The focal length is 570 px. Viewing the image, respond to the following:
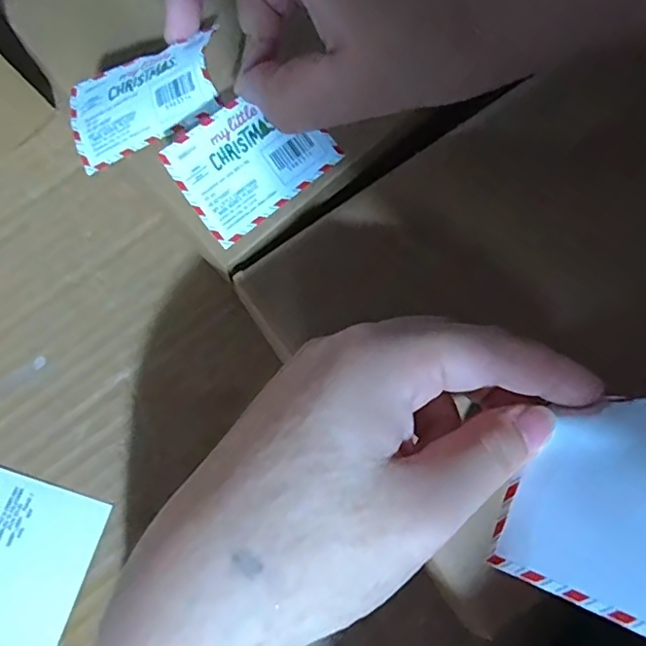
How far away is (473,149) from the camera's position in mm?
234

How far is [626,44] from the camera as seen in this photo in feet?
0.72

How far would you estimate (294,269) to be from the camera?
0.22 meters

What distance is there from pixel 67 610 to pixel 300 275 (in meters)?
0.17

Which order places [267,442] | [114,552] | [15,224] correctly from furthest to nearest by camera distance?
1. [15,224]
2. [114,552]
3. [267,442]

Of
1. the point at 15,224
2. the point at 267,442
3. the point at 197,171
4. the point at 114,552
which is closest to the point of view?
the point at 267,442

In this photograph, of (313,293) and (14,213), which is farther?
(14,213)

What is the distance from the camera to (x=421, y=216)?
231 millimetres

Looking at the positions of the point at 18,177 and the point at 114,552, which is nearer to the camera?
the point at 114,552

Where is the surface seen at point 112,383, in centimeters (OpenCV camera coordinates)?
(-9.6, 2.8, 25.9)

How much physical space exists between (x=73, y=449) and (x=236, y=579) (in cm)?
15.4

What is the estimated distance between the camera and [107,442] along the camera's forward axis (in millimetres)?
254

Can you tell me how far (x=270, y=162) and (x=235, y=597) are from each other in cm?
16.4

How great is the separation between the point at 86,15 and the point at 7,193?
0.299 ft

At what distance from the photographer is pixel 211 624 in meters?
0.13

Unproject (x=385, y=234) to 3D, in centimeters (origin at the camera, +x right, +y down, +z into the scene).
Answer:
(2.5, -3.5, 22.9)

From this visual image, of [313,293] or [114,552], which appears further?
[114,552]

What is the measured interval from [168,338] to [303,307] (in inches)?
3.10

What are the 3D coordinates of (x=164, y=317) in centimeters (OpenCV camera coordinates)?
(-7.4, -0.3, 26.6)

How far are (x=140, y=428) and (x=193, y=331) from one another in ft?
0.16

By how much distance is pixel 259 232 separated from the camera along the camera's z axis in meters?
0.23

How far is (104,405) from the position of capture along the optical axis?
25.7 centimetres

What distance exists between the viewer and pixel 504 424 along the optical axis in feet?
0.58
